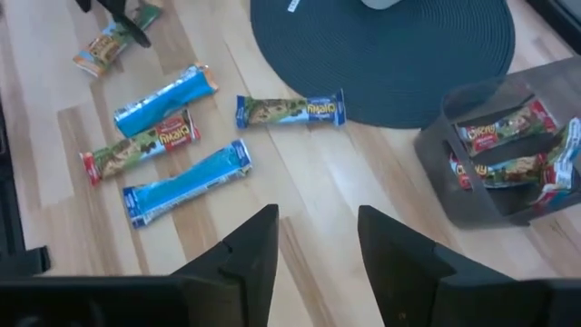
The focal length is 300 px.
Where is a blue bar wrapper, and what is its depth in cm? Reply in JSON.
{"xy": [150, 199], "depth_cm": 30.4}
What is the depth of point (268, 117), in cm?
34.2
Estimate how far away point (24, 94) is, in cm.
35.7
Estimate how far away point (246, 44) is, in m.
0.397
